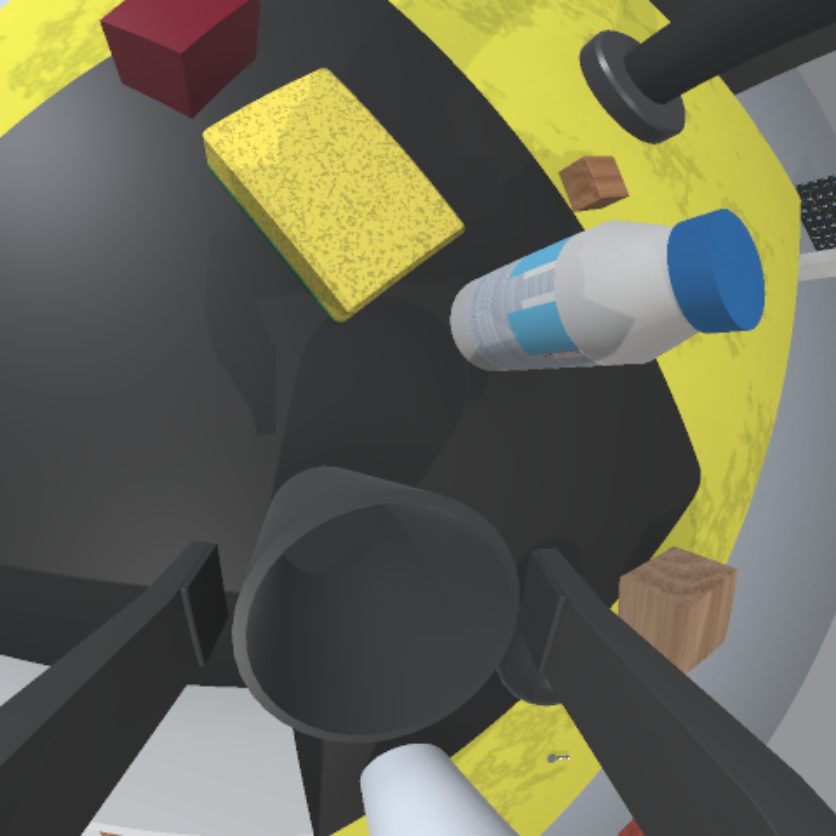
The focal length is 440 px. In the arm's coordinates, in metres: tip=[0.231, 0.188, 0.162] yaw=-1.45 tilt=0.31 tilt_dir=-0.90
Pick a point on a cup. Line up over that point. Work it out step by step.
Cup: pixel (371, 606)
Spot straight below the gripper: (325, 511)
Error right in the picture ≈ 0.013 m
Error up in the picture ≈ -0.030 m
Picture right, in the arm's axes = (cos(yaw), sin(yaw)) = (cos(-1.45), sin(-1.45)) = (0.121, -0.993)
Picture up, in the arm's axes = (-sin(yaw), cos(yaw)) = (0.993, 0.121)
Move = error right * picture right + error up * picture up = 0.013 * (0.121, -0.993) + (-0.030) * (0.993, 0.121) = (-0.028, -0.017) m
New position = tip + move = (0.231, 0.188) + (-0.028, -0.017) = (0.203, 0.171) m
Length of the move = sqrt((-0.028)^2 + (-0.017)^2) = 0.033 m
Lined up already (within 0.02 m)? 0.033 >= 0.02, so no
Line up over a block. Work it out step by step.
Block: pixel (182, 47)
Spot straight below the gripper: (325, 511)
Error right in the picture ≈ -0.065 m
Error up in the picture ≈ 0.175 m
Picture right, in the arm's axes = (cos(yaw), sin(yaw)) = (cos(-1.45), sin(-1.45)) = (0.121, -0.993)
Picture up, in the arm's axes = (-sin(yaw), cos(yaw)) = (0.993, 0.121)
Move = error right * picture right + error up * picture up = -0.065 * (0.121, -0.993) + 0.175 * (0.993, 0.121) = (0.166, 0.086) m
New position = tip + move = (0.231, 0.188) + (0.166, 0.086) = (0.397, 0.274) m
Length of the move = sqrt(0.166^2 + 0.086^2) = 0.187 m
Lined up already (within 0.02 m)? 0.187 >= 0.02, so no
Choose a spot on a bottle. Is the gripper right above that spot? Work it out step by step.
Bottle: pixel (613, 295)
Spot straight below the gripper: (325, 511)
Error right in the picture ≈ 0.060 m
Error up in the picture ≈ 0.076 m
Picture right, in the arm's axes = (cos(yaw), sin(yaw)) = (cos(-1.45), sin(-1.45)) = (0.121, -0.993)
Picture up, in the arm's axes = (-sin(yaw), cos(yaw)) = (0.993, 0.121)
Move = error right * picture right + error up * picture up = 0.060 * (0.121, -0.993) + 0.076 * (0.993, 0.121) = (0.083, -0.050) m
New position = tip + move = (0.231, 0.188) + (0.083, -0.050) = (0.314, 0.138) m
Length of the move = sqrt(0.083^2 + (-0.050)^2) = 0.097 m
Lined up (within 0.02 m)? 0.097 >= 0.02, so no
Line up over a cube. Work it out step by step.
Cube: pixel (680, 605)
Spot straight below the gripper: (325, 511)
Error right in the picture ≈ 0.180 m
Error up in the picture ≈ -0.059 m
Picture right, in the arm's axes = (cos(yaw), sin(yaw)) = (cos(-1.45), sin(-1.45)) = (0.121, -0.993)
Picture up, in the arm's axes = (-sin(yaw), cos(yaw)) = (0.993, 0.121)
Move = error right * picture right + error up * picture up = 0.180 * (0.121, -0.993) + (-0.059) * (0.993, 0.121) = (-0.037, -0.186) m
New position = tip + move = (0.231, 0.188) + (-0.037, -0.186) = (0.194, 0.002) m
Length of the move = sqrt((-0.037)^2 + (-0.186)^2) = 0.190 m
Lined up already (within 0.02 m)? 0.190 >= 0.02, so no
